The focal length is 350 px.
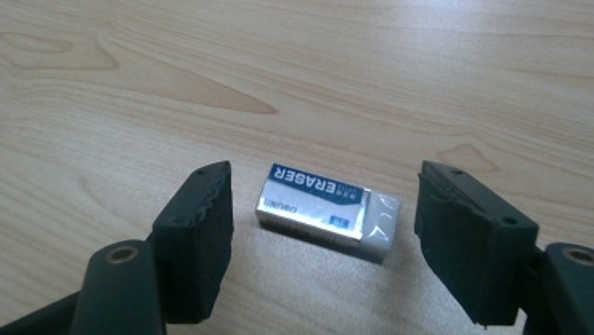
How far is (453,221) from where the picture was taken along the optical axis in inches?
2.99

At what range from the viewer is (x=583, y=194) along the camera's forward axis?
0.402ft

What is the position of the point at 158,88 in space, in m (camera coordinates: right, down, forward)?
(-0.057, -0.032, 0.142)

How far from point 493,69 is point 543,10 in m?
0.047

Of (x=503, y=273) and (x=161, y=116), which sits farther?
(x=161, y=116)

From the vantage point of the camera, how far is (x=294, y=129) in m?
0.134

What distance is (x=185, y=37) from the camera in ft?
0.506

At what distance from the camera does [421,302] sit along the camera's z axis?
0.353ft

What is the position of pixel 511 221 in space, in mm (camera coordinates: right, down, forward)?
(40, 10, 65)

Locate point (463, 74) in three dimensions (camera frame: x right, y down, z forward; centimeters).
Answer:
(6.9, -3.9, 14.5)

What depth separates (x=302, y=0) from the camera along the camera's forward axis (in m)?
0.164

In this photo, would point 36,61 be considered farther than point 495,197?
Yes

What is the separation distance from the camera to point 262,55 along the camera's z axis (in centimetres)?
15.0

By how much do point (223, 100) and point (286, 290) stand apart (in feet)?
0.253

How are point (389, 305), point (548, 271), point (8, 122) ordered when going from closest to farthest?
point (548, 271) < point (389, 305) < point (8, 122)

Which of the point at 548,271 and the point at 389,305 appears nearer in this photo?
the point at 548,271

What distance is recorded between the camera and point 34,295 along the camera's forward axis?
0.108 meters

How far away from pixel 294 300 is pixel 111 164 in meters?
0.082

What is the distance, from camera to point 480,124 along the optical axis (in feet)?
0.443

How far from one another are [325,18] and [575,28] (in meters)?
0.113

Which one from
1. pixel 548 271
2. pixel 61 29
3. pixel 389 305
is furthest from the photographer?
pixel 61 29

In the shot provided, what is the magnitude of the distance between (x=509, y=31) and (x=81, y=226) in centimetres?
19.1

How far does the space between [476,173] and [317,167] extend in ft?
0.188
